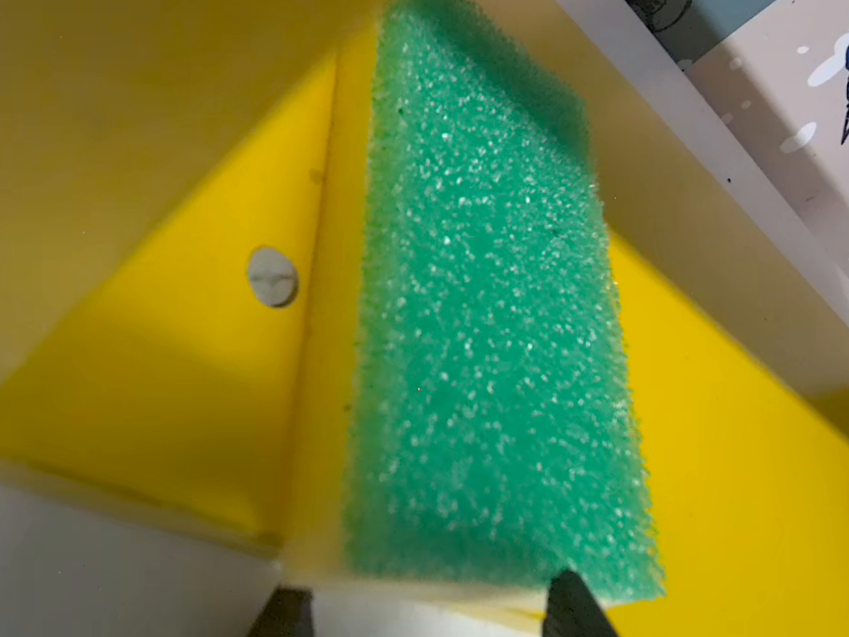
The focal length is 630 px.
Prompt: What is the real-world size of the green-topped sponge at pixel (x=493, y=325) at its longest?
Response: Roughly 10.7 cm.

